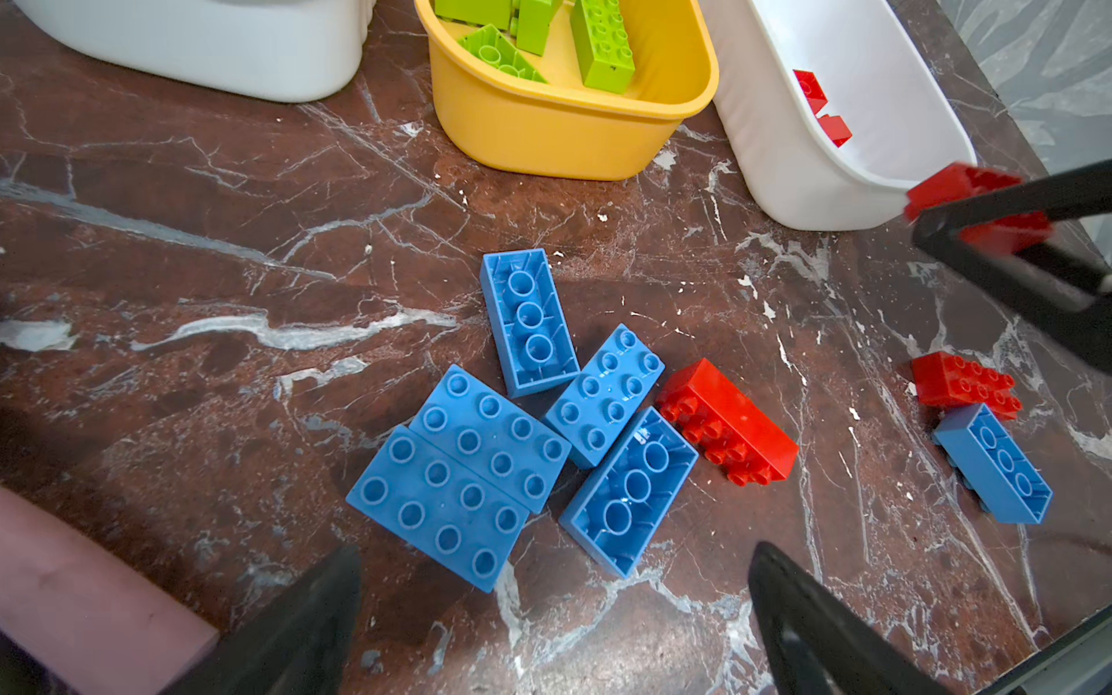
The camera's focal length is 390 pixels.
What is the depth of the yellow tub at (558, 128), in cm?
20.7
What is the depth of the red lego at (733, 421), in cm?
19.8
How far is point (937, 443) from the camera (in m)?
0.267
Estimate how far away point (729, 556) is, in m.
0.200
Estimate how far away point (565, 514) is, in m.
0.173
